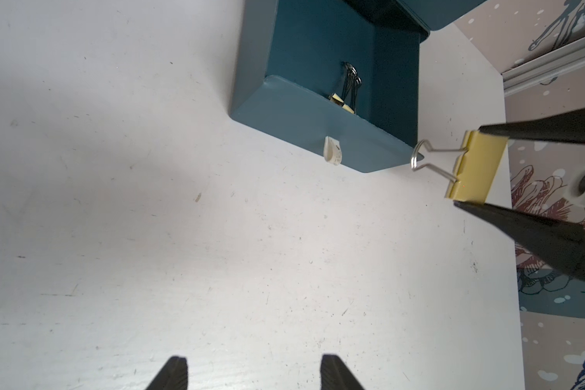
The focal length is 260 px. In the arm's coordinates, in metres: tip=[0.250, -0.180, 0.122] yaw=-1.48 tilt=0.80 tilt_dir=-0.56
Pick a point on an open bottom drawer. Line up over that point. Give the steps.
Open bottom drawer: pixel (309, 119)
Where the gripper would land: (174, 310)
Error right in the picture ~ 0.094 m
Error up in the picture ~ 0.141 m
Picture right, in the arm's axes = (cos(yaw), sin(yaw)) = (cos(-1.48), sin(-1.48)) = (0.091, -0.996)
Picture up, in the arm's axes = (-sin(yaw), cos(yaw)) = (0.996, 0.091)
Move = error right * picture right + error up * picture up = 0.094 * (0.091, -0.996) + 0.141 * (0.996, 0.091) = (0.149, -0.081) m
Goal = tip + move = (0.250, -0.180) + (0.149, -0.081) = (0.399, -0.261) m
Distance to move = sqrt(0.149**2 + (-0.081)**2) = 0.170 m
Already lined up (within 0.02 m)? 0.170 >= 0.02, so no
